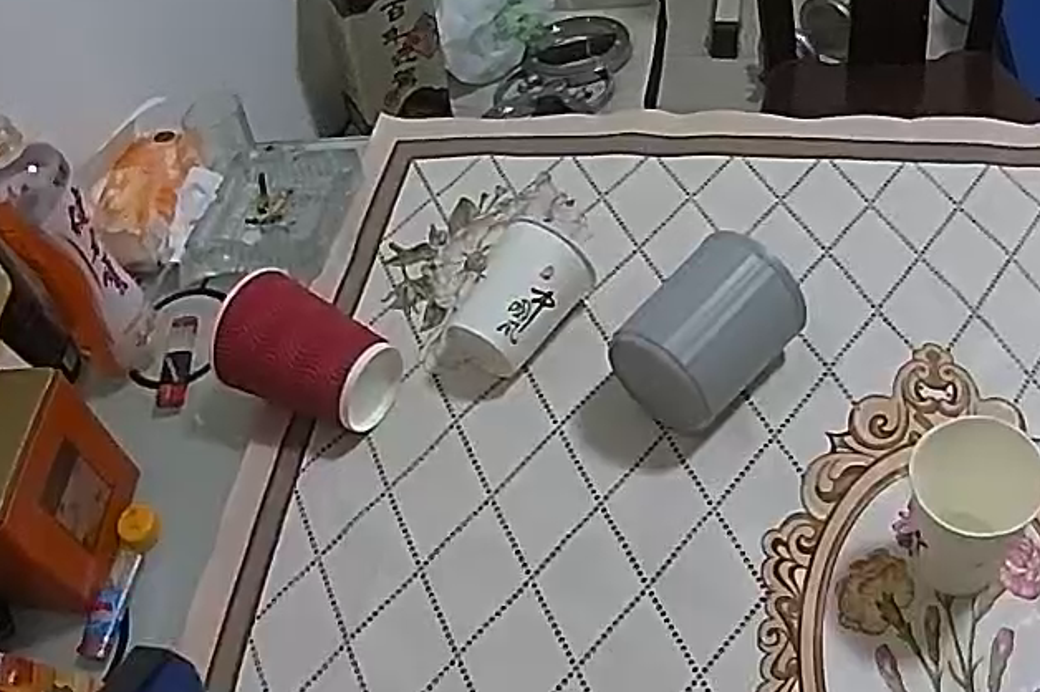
<question>If a curtain were drawn across the photo starting from the left edge, would the red paper cup at (x=285, y=343) be hidden before the centre is?</question>
<answer>yes</answer>
<question>Taking horizontal pixel position as a number rising toward the right, does the white printed cup at (x=534, y=275) score lower than the grey cup at (x=727, y=313)?</question>
<answer>yes</answer>
<question>For the red paper cup at (x=285, y=343) to have a smaller x coordinate than the white printed cup at (x=534, y=275), which way must the x-axis increase across the image: left or right?</question>
<answer>right</answer>
